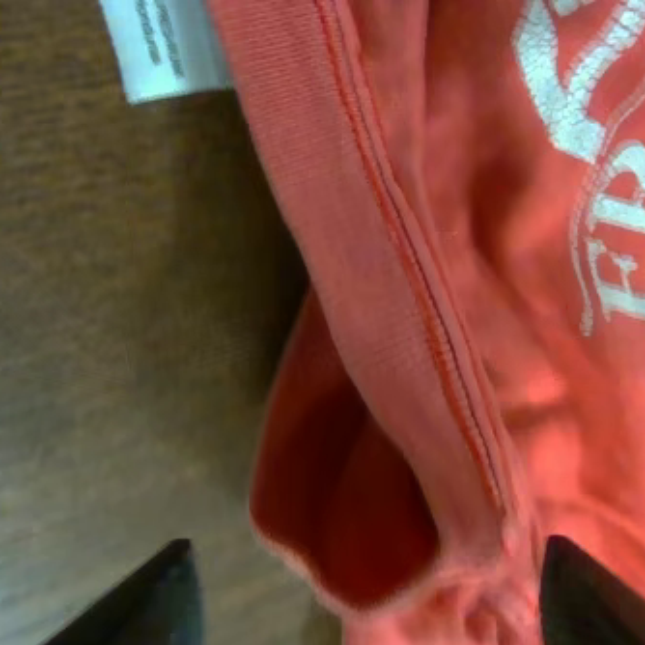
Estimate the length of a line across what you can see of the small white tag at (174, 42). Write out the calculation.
True size ≈ 1.5 cm
Edges: (117, 52), (214, 36)
Size in the image = √((214 − 117)² + (52 − 36)²) = 98 px
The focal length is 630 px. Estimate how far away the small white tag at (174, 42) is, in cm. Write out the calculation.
Distance from the camera = focal length × true size / size in the image = 630 × 1.5 / 98 = 9.6 cm
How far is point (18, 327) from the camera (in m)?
0.102
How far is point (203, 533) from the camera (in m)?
0.123
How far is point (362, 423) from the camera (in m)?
0.114
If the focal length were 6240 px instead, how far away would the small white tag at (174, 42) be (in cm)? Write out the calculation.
Distance from the camera = focal length × true size / size in the image = 6240 × 1.5 / 98 = 95.5 cm
